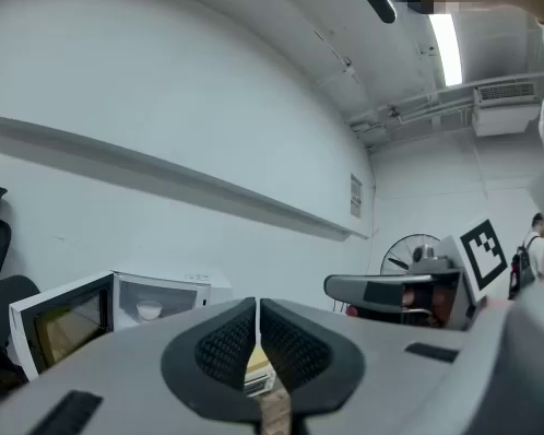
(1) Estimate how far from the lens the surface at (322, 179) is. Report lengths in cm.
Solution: 167.5
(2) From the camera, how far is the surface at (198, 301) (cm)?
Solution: 53.8
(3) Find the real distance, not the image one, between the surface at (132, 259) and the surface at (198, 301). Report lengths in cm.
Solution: 52.9
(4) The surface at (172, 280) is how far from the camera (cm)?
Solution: 50.0
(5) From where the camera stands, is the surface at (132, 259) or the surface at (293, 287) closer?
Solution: surface at (132, 259)
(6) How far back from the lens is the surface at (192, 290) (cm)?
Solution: 53.2
